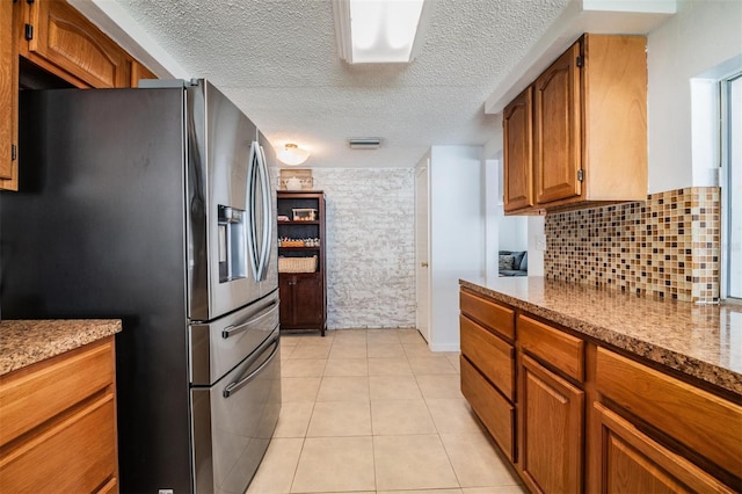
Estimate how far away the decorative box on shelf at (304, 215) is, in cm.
423.0
